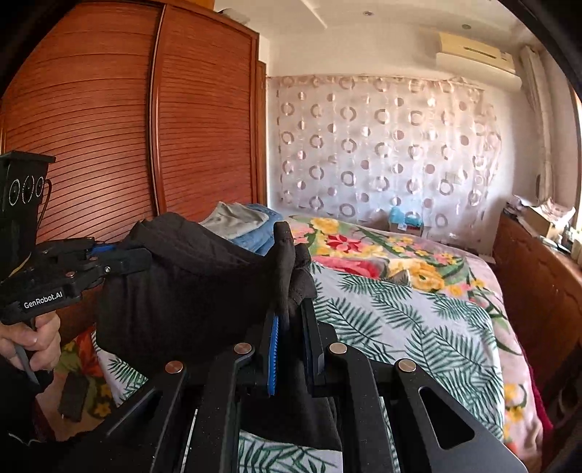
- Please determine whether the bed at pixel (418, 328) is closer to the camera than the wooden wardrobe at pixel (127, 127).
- Yes
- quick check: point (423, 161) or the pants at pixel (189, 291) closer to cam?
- The pants at pixel (189, 291)
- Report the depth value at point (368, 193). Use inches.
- 81.7 in
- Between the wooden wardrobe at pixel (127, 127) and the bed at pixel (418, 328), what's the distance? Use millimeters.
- 1124 mm
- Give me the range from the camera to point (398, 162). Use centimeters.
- 182.5 cm
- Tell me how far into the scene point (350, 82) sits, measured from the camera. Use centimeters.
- 168.7 cm
